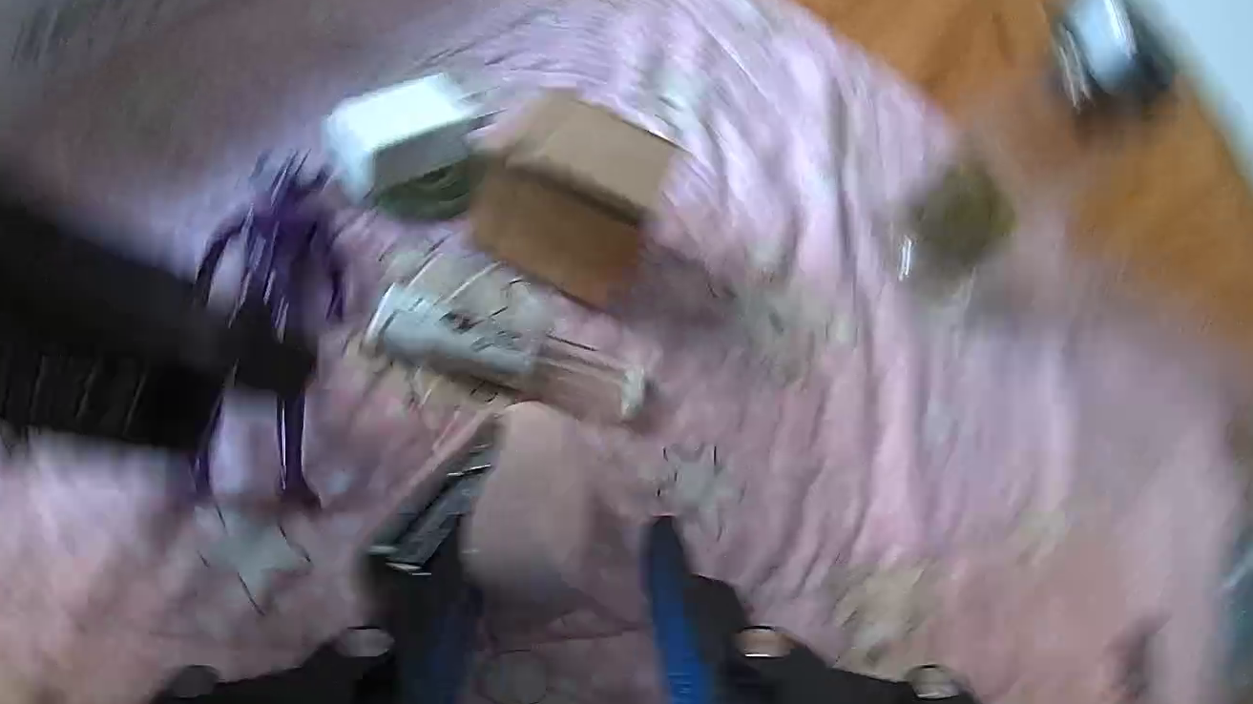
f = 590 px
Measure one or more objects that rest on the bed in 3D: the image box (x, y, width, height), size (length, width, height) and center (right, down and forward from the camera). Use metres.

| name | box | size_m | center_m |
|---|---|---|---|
| brown cardboard box | [471, 92, 208, 214] | [0.051, 0.039, 0.044] | [-0.017, -0.047, 0.181] |

